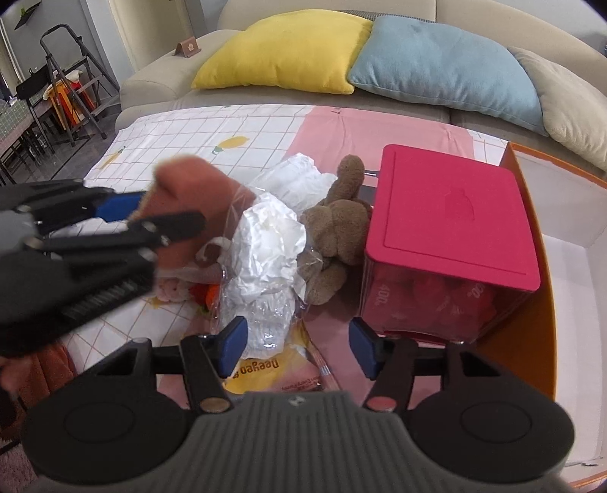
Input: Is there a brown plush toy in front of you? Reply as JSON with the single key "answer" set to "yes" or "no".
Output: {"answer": "yes"}
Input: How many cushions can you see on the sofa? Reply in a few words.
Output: Three cushions
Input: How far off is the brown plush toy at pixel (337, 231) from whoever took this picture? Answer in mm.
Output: 187 mm.
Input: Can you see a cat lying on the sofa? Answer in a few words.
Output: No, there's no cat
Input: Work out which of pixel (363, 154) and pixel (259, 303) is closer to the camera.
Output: Pixel (259, 303).
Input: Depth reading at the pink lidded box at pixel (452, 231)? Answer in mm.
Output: 157 mm.
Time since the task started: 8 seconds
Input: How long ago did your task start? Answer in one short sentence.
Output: The task started 8 seconds ago.
